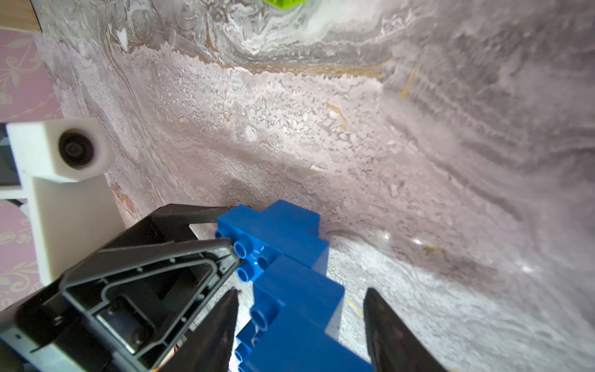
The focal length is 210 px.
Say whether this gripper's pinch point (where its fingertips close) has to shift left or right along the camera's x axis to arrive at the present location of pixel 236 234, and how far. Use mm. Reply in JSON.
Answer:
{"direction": "left", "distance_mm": 35}

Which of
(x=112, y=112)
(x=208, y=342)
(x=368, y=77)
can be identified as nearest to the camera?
(x=208, y=342)

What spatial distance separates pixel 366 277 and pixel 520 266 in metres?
0.066

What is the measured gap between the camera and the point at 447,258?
3.72 inches

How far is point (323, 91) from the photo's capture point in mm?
104

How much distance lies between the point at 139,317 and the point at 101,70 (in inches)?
11.05

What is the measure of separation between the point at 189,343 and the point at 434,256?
104 millimetres

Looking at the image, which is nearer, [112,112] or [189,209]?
[189,209]

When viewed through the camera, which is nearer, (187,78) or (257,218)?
(257,218)

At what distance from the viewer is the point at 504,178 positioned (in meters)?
0.076

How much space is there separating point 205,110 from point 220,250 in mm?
103

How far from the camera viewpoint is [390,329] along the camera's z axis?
0.074 meters

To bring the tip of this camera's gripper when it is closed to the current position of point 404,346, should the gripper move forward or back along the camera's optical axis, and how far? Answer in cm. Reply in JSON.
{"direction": "back", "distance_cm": 3.0}

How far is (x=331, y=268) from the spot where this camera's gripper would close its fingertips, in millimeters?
46

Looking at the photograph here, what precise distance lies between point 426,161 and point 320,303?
68mm

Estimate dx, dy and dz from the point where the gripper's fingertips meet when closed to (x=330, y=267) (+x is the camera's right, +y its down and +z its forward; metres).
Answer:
(0.020, 0.001, 0.041)

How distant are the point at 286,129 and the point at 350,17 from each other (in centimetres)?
5.8

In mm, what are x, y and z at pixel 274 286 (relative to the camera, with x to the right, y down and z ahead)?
(-9, 38, 82)

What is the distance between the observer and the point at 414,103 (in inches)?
3.33

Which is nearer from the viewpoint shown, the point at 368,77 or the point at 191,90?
the point at 368,77

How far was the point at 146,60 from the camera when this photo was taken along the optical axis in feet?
0.618

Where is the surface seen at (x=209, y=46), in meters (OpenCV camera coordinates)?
(-0.059, -0.084, 0.139)

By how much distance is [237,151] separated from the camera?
15.4cm

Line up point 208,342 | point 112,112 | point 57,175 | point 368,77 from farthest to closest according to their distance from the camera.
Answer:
point 112,112 > point 57,175 > point 368,77 > point 208,342

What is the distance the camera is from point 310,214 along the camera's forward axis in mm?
127

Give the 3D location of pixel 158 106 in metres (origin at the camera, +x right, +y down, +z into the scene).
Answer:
(-0.134, -0.067, 0.201)

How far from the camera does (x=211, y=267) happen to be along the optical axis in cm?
12.1
